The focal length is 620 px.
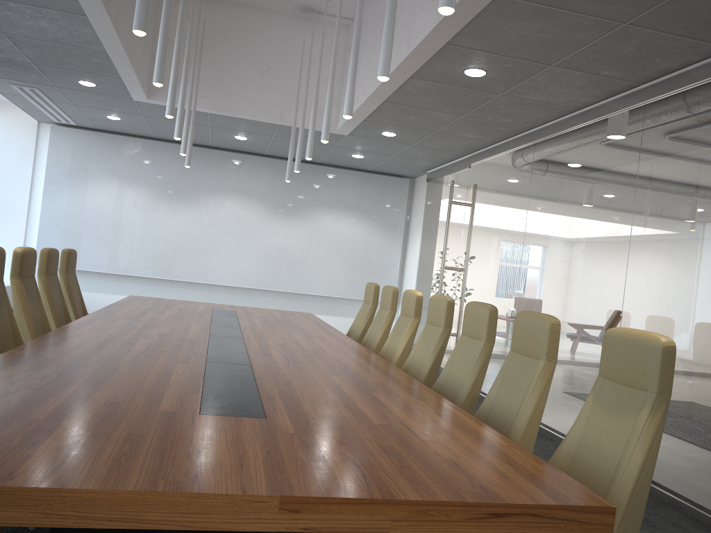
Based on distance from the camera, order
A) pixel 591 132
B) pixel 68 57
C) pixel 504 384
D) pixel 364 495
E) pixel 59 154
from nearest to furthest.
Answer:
pixel 364 495, pixel 504 384, pixel 591 132, pixel 68 57, pixel 59 154

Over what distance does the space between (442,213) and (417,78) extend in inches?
177

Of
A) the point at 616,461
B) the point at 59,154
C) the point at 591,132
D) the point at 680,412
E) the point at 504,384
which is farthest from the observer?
the point at 59,154

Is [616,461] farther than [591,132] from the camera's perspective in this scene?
No

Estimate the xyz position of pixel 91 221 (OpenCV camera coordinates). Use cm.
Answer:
(-468, -80, 1094)

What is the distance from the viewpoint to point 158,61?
13.7 feet

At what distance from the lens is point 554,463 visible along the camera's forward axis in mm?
3036

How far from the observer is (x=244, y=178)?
11.5 m

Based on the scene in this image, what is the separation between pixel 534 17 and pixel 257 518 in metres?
4.07

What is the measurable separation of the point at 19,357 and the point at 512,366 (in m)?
2.72

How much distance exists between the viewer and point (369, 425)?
256 cm

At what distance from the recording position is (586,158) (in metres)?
6.42

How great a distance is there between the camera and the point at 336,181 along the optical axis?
1188 centimetres

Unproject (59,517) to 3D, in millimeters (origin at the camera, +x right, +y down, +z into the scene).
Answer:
(-748, 634, 1555)

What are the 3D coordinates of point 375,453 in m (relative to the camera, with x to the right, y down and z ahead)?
(0.07, 0.66, 2.17)

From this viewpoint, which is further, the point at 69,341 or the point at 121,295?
the point at 121,295

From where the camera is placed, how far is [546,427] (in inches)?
259

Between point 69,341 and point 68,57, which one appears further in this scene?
point 68,57

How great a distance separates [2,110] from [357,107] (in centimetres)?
705

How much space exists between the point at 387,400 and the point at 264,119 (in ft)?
20.9

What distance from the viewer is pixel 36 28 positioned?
19.6 ft

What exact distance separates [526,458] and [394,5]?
253cm

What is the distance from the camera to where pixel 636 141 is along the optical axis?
18.5 ft
